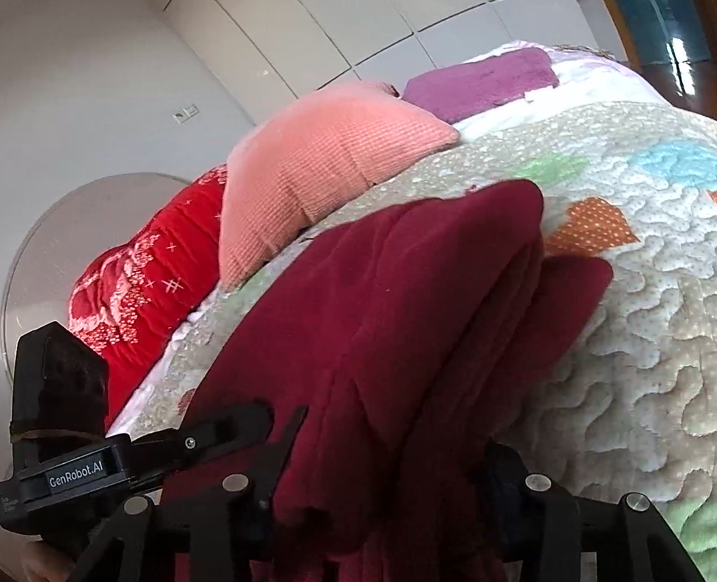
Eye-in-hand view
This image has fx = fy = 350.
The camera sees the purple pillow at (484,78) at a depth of 54 cm.
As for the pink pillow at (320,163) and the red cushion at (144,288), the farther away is the red cushion.
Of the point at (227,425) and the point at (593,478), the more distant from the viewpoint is the point at (227,425).
